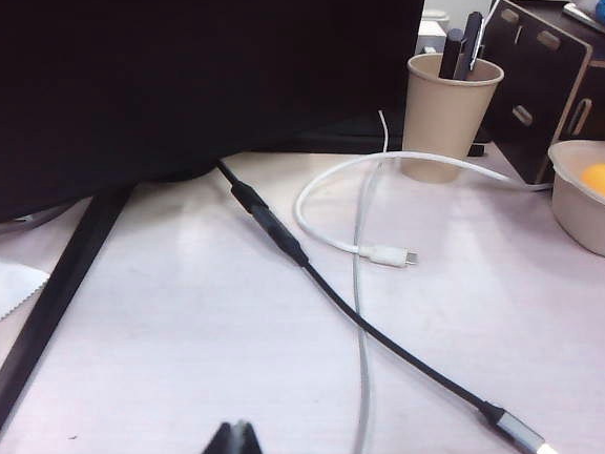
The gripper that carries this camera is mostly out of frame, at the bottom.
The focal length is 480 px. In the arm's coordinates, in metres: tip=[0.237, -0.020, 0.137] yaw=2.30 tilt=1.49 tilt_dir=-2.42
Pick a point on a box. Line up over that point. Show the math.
Box: at (537, 84)
Where the gripper would land: below the image
Offset right in the image ≈ 0.225 m
Offset up in the image ≈ 0.367 m
Image right, in the arm's axes = (cos(yaw), sin(yaw)) = (cos(2.30), sin(2.30)) = (-0.666, 0.746)
Image up, in the arm's axes = (-sin(yaw), cos(yaw)) = (-0.746, -0.666)
Move = offset right × image right + offset up × image up = 0.225 × (-0.666, 0.746) + 0.367 × (-0.746, -0.666) = (-0.424, -0.077) m
New position = tip + move = (0.237, -0.020) + (-0.424, -0.077) = (-0.187, -0.097) m
Distance to move = √((-0.424)² + (-0.077)²) = 0.431 m
Already lined up (within 0.02 m)? 0.431 ≥ 0.02, so no
